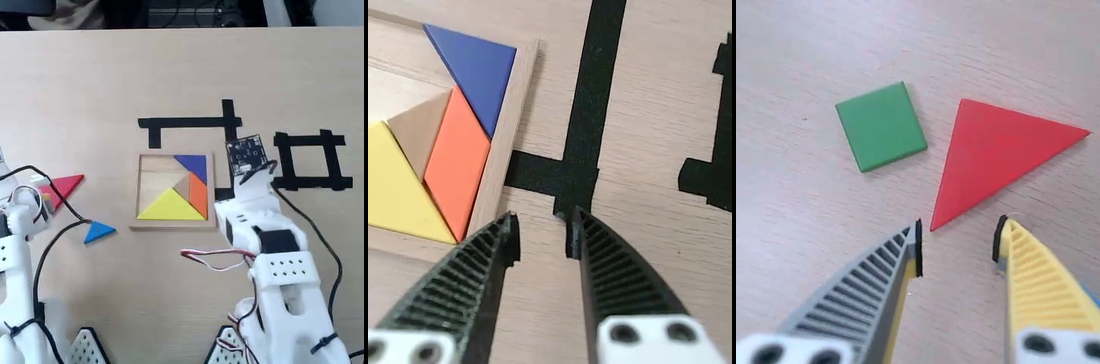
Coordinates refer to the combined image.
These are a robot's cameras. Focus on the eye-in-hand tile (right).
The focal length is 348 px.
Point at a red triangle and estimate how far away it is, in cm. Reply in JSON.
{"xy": [997, 157], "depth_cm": 17.9}
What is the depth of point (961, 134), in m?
0.180
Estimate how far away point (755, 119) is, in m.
0.177
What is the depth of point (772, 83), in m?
0.178
